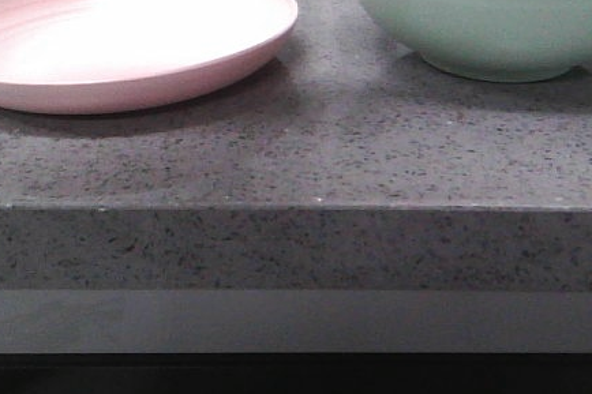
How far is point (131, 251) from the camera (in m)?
0.258
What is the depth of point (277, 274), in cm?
26.2
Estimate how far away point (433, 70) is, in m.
0.367
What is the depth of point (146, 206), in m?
0.251
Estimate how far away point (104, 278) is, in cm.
26.3
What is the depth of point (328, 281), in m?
0.262
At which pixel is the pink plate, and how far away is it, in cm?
(19, 48), 39.4 cm
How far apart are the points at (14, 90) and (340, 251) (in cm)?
15.4
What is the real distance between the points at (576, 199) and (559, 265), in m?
0.027
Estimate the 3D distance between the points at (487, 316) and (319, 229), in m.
0.096
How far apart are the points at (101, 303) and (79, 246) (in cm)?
4.7
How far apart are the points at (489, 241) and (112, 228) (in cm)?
14.3
